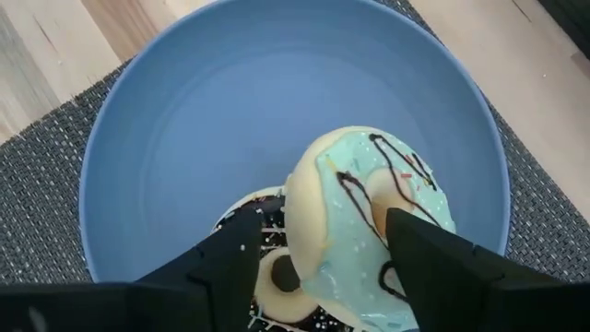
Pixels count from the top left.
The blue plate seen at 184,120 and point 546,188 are 199 millimetres apart.
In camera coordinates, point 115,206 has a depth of 145 millimetres.
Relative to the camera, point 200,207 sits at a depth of 164 millimetres.
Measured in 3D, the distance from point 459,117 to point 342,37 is 72 millimetres.
